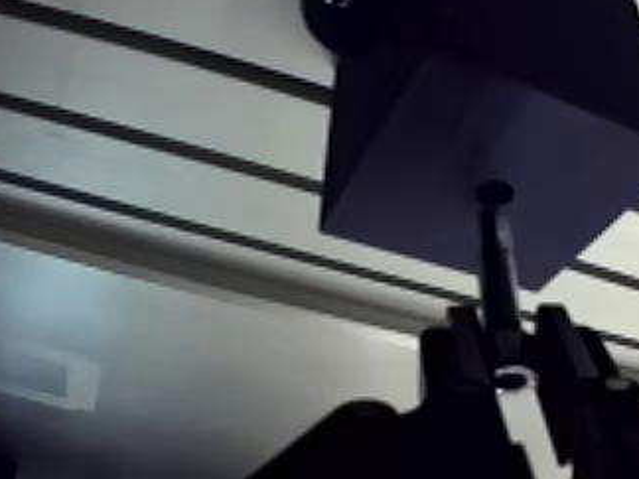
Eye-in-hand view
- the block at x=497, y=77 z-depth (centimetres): 17
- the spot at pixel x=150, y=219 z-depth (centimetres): 34
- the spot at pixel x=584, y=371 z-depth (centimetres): 14
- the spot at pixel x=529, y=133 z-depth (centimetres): 18
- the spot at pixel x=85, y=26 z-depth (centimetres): 25
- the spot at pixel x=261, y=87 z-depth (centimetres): 27
